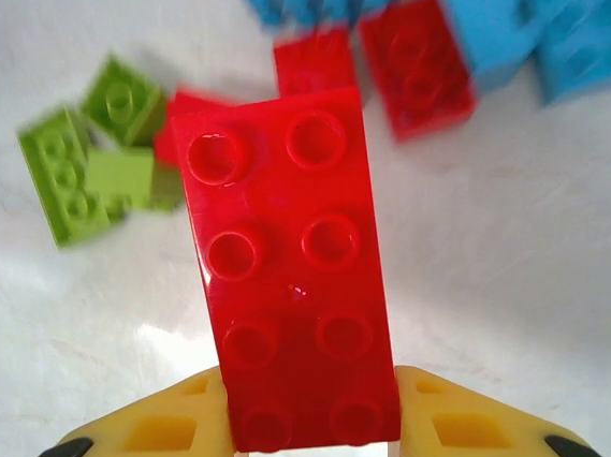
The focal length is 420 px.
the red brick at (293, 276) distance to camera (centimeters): 7.3
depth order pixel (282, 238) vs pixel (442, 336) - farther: pixel (442, 336)
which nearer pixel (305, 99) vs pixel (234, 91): pixel (305, 99)
